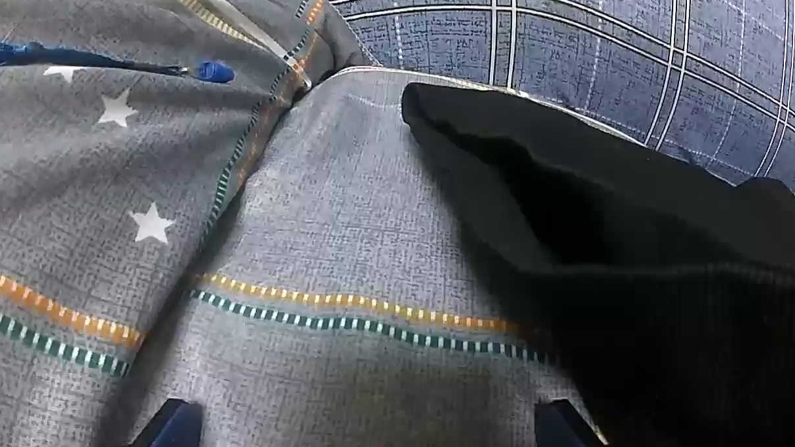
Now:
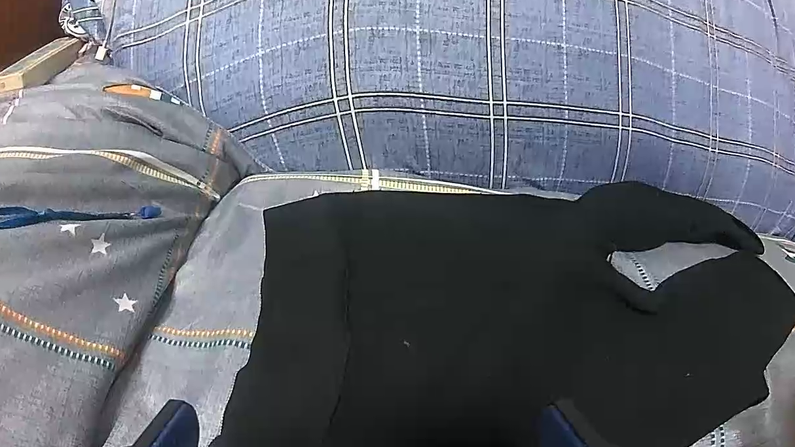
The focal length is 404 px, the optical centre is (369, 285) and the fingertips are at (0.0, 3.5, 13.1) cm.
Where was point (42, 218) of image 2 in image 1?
[19, 59]
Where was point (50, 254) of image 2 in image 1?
[14, 116]
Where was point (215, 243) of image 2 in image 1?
[315, 142]
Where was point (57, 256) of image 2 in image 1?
[28, 121]
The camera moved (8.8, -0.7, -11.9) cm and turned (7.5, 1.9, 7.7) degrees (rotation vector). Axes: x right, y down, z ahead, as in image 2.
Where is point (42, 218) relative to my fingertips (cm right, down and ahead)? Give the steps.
Same point in image 1: (19, 59)
Lens distortion: too large to triangulate
Estimated depth ≈ 20.8 cm
Right of the camera ≈ -22.6 cm
Down from the camera ≈ -4.6 cm
From the fingertips = (right, down, depth) − fingertips = (-22.6, -4.6, 20.8) − (0.0, 3.5, 13.1) = (-22.6, -8.1, 7.7) cm
If I closed now, would that point be between the fingertips? no
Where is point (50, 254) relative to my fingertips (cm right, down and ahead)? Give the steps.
Same point in image 1: (14, 116)
Lens distortion: too large to triangulate
Estimated depth ≈ 20.1 cm
Right of the camera ≈ -20.7 cm
Down from the camera ≈ -2.0 cm
From the fingertips = (right, down, depth) − fingertips = (-20.7, -2.0, 20.1) − (0.0, 3.5, 13.1) = (-20.7, -5.5, 7.0) cm
If I closed now, would that point be between the fingertips? no
